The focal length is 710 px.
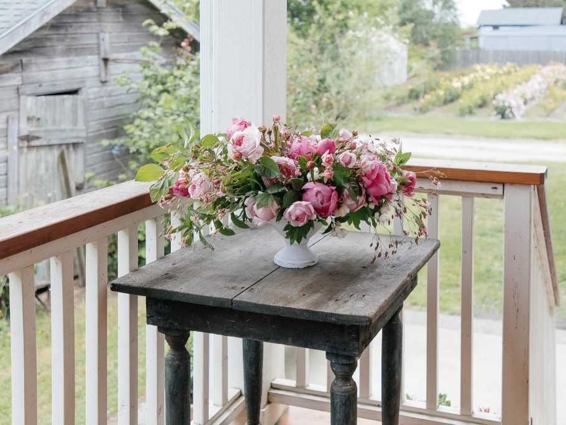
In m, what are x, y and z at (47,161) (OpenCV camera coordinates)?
(-0.85, -0.18, 2.57)

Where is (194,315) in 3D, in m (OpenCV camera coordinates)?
(-0.18, 0.21, 1.44)

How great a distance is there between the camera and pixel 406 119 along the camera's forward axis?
5557 millimetres

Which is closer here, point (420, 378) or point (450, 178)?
point (450, 178)

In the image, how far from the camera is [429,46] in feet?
17.8

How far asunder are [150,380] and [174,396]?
29 centimetres

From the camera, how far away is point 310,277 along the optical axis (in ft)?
4.89

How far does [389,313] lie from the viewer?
5.01ft

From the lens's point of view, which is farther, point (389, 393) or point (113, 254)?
point (113, 254)

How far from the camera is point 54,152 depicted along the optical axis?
2.62 meters

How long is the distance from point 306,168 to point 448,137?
4.23 metres

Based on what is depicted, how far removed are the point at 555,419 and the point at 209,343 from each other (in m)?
1.72

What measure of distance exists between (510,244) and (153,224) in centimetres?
95

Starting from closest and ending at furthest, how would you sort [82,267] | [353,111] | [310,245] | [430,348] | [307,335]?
[307,335], [310,245], [430,348], [82,267], [353,111]

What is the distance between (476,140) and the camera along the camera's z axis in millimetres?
5389

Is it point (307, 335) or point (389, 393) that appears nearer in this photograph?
point (307, 335)

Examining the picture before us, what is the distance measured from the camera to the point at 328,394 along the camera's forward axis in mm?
2219

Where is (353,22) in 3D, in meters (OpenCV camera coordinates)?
(0.53, -1.43, 5.34)

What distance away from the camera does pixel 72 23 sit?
2554 mm

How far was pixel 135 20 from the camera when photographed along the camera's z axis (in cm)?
316

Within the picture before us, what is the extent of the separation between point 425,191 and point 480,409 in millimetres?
1637

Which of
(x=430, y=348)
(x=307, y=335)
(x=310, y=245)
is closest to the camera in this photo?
(x=307, y=335)

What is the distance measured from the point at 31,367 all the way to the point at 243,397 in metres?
0.95
